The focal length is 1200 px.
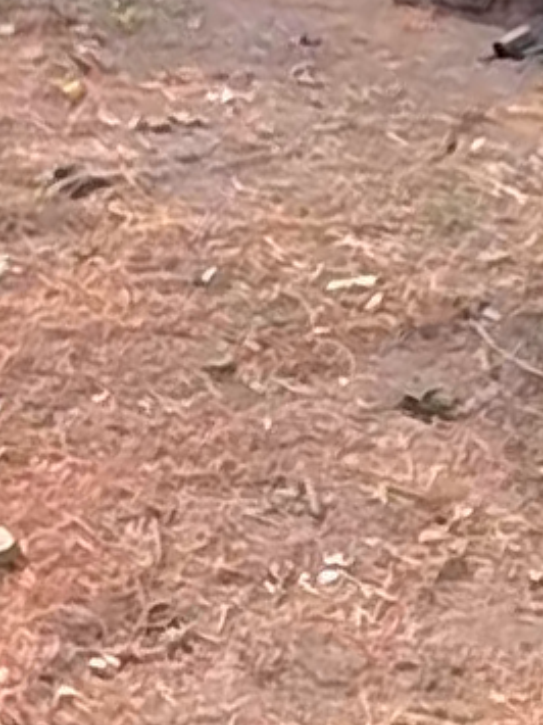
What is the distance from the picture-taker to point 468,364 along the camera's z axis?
1971 millimetres

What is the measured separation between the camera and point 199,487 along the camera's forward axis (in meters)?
1.59

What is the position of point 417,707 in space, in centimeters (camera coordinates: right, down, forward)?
(14.3, 34.2, 120.6)

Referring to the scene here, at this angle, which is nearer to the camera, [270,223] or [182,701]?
[182,701]

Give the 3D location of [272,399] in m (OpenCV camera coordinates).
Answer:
(0.000, 0.056, 1.829)

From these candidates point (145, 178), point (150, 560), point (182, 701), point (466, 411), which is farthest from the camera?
point (145, 178)

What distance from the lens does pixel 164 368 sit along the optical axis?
6.205ft

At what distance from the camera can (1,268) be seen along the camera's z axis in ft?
7.40

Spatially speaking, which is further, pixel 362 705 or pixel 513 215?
pixel 513 215

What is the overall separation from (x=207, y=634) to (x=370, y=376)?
0.70 m

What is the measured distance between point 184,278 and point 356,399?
0.49m

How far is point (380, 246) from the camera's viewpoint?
2536 millimetres

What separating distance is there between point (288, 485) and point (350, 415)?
10.87 inches

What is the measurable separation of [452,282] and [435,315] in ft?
0.75

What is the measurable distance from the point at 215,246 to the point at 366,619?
1.22 meters

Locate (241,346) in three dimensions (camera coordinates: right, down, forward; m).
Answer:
(-0.050, -0.027, 1.992)

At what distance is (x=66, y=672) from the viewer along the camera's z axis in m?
1.21

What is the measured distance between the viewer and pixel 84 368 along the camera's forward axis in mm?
1864

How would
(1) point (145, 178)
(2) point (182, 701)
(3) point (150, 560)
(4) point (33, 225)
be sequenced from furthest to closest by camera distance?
(1) point (145, 178), (4) point (33, 225), (3) point (150, 560), (2) point (182, 701)

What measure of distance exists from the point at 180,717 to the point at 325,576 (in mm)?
296

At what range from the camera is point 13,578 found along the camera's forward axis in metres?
1.34

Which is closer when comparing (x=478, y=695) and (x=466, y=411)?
(x=478, y=695)

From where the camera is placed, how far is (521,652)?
4.329ft
